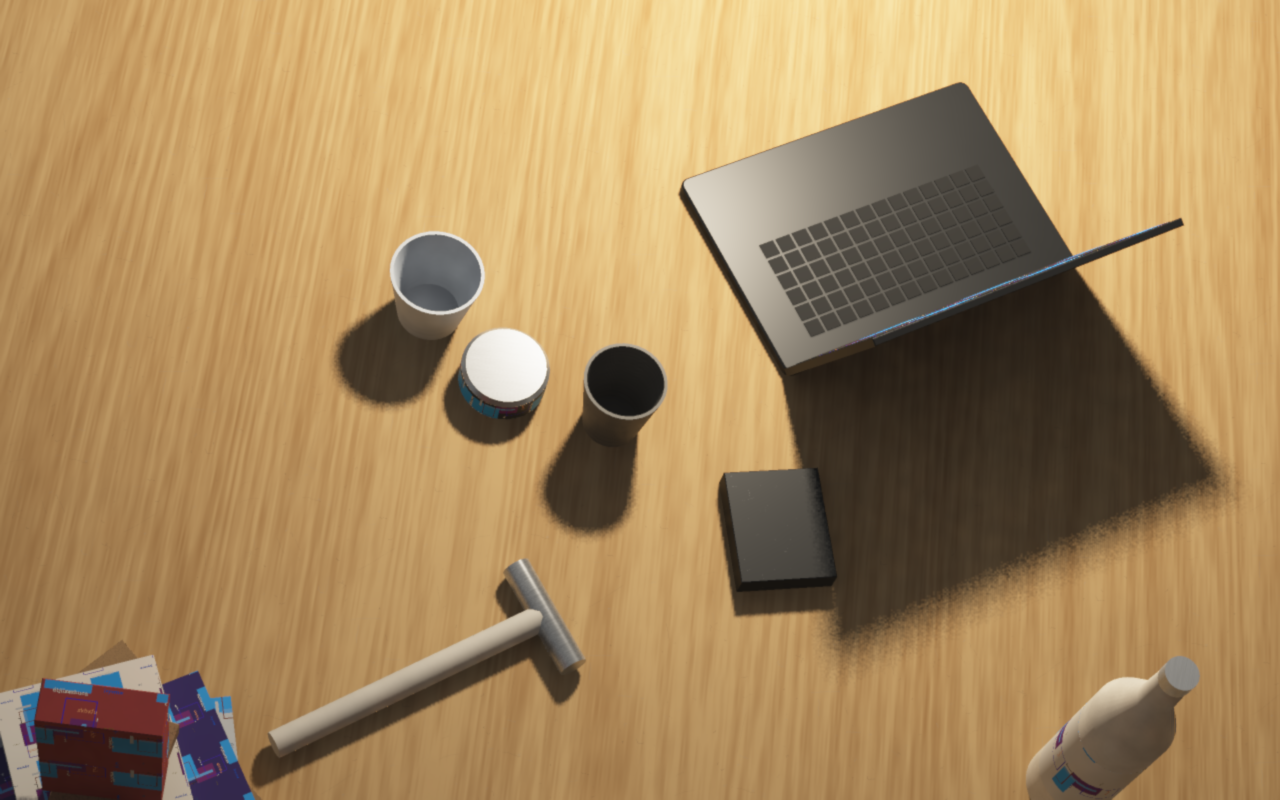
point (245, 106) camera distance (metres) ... 2.51
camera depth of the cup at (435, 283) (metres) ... 2.46
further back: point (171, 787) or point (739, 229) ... point (739, 229)
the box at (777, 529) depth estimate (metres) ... 2.38
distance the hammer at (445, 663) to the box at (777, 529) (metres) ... 0.34
